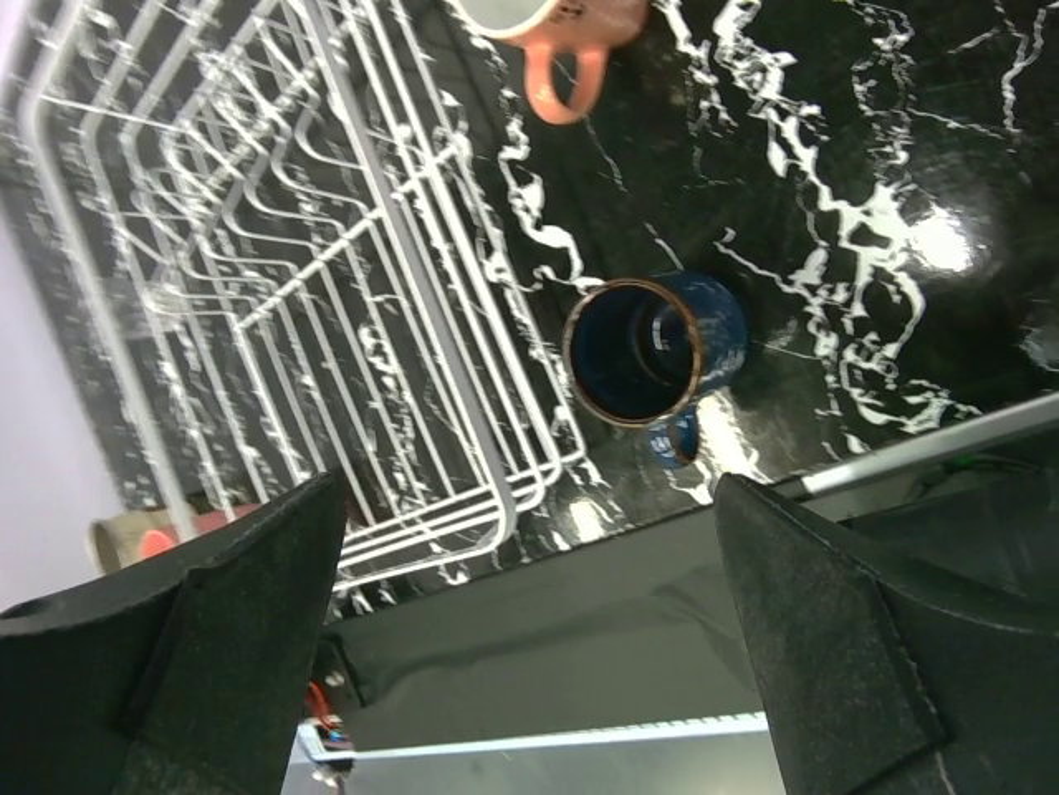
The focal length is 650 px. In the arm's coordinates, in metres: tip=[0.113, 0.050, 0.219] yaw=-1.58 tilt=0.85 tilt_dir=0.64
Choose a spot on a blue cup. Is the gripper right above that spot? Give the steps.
Blue cup: at (652, 343)
Spot straight below the gripper: (776, 361)
Gap right in the picture ~ -0.057 m
Gap up in the picture ~ 0.007 m
Picture right, in the arm's axes = (cos(yaw), sin(yaw)) = (cos(-1.58), sin(-1.58)) = (-0.009, -1.000)
Picture up, in the arm's axes = (-sin(yaw), cos(yaw)) = (1.000, -0.009)
Move = gap right * picture right + gap up * picture up = -0.057 * (-0.009, -1.000) + 0.007 * (1.000, -0.009) = (0.008, 0.057) m
Goal = tip + move = (0.113, 0.050) + (0.008, 0.057) = (0.121, 0.107) m
Distance to move = sqrt(0.008**2 + 0.057**2) = 0.058 m
Lined up (within 0.02 m)? 0.058 >= 0.02, so no
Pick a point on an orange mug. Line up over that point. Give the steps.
Orange mug: at (550, 28)
Spot straight below the gripper: (776, 361)
Gap right in the picture ~ -0.078 m
Gap up in the picture ~ 0.143 m
Picture right, in the arm's axes = (cos(yaw), sin(yaw)) = (cos(-1.58), sin(-1.58)) = (-0.009, -1.000)
Picture up, in the arm's axes = (-sin(yaw), cos(yaw)) = (1.000, -0.009)
Move = gap right * picture right + gap up * picture up = -0.078 * (-0.009, -1.000) + 0.143 * (1.000, -0.009) = (0.144, 0.077) m
Goal = tip + move = (0.113, 0.050) + (0.144, 0.077) = (0.257, 0.127) m
Distance to move = sqrt(0.144**2 + 0.077**2) = 0.163 m
Already lined up (within 0.02 m)? 0.163 >= 0.02, so no
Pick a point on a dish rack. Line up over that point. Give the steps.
Dish rack: at (282, 236)
Spot straight below the gripper: (776, 361)
Gap right in the picture ~ -0.385 m
Gap up in the picture ~ 0.069 m
Picture right, in the arm's axes = (cos(yaw), sin(yaw)) = (cos(-1.58), sin(-1.58)) = (-0.009, -1.000)
Picture up, in the arm's axes = (-sin(yaw), cos(yaw)) = (1.000, -0.009)
Move = gap right * picture right + gap up * picture up = -0.385 * (-0.009, -1.000) + 0.069 * (1.000, -0.009) = (0.072, 0.384) m
Goal = tip + move = (0.113, 0.050) + (0.072, 0.384) = (0.185, 0.434) m
Distance to move = sqrt(0.072**2 + 0.384**2) = 0.391 m
Already lined up (within 0.02 m)? 0.391 >= 0.02, so no
